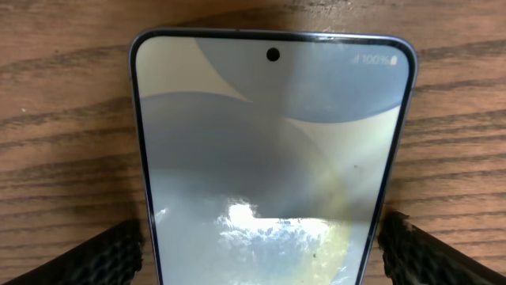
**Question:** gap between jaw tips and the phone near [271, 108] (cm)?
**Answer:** Around 5.0 centimetres, I'd say.

